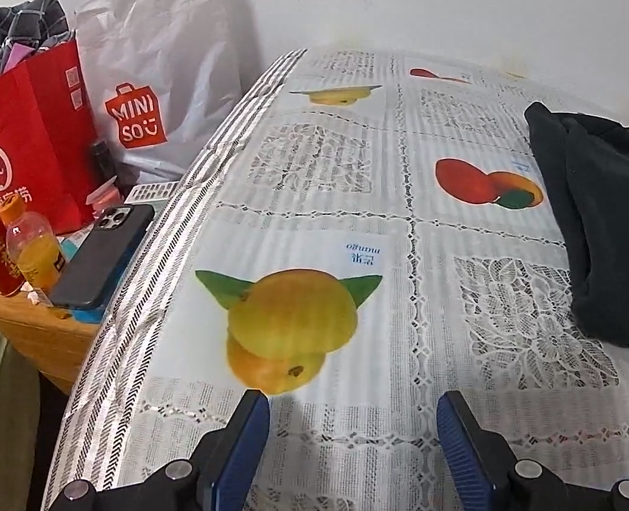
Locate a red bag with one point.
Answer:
[25,153]

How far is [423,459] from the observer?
0.104 meters

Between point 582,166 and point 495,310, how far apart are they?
168mm

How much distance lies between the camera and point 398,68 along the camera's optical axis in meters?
0.393

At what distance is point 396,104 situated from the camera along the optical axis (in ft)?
1.004

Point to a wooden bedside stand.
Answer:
(37, 320)

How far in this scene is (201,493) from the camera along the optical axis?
0.215 feet

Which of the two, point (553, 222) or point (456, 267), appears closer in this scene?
point (456, 267)

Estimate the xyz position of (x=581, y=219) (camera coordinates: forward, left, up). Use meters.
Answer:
(0.184, -0.165, 0.028)

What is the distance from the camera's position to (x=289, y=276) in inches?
6.39

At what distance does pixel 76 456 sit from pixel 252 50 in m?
0.541

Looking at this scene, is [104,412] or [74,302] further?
[74,302]

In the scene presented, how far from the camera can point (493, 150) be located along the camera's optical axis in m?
0.252

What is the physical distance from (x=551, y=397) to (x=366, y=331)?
0.268ft

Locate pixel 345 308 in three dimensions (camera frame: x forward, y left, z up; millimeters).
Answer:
(150, -13, -22)

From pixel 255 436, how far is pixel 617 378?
0.155m

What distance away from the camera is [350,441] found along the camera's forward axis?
0.110 metres

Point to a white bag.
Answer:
(156,87)

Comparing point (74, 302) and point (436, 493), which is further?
point (74, 302)

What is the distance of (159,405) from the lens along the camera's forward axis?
0.120 meters

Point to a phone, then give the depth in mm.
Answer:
(102, 254), 319 mm
